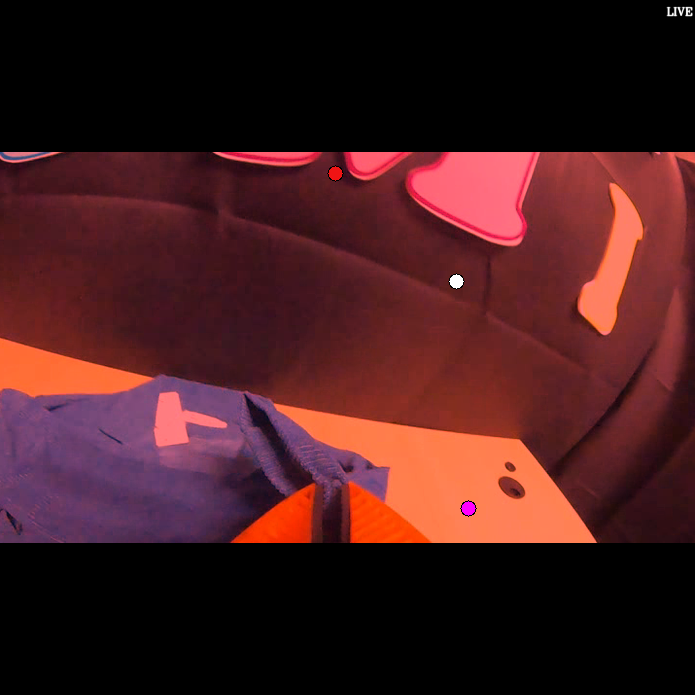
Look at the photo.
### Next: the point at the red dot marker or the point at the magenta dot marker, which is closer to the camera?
The point at the red dot marker.

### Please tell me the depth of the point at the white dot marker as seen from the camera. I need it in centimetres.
31.0cm.

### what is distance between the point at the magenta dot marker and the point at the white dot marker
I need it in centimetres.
30.2cm.

